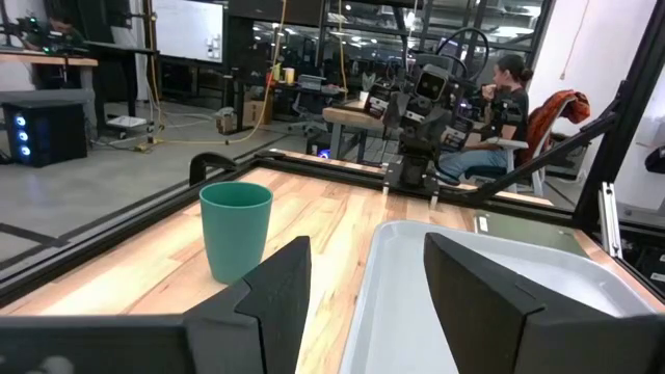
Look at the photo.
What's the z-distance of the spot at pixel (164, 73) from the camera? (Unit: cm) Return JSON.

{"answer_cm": 521.9}

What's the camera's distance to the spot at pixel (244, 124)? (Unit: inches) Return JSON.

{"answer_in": 204.1}

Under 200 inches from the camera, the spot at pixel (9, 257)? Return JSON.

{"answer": true}

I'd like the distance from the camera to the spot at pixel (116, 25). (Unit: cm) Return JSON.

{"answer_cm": 396.2}

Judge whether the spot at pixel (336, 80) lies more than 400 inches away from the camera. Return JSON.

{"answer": false}

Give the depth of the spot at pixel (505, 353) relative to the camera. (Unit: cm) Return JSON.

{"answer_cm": 6.4}

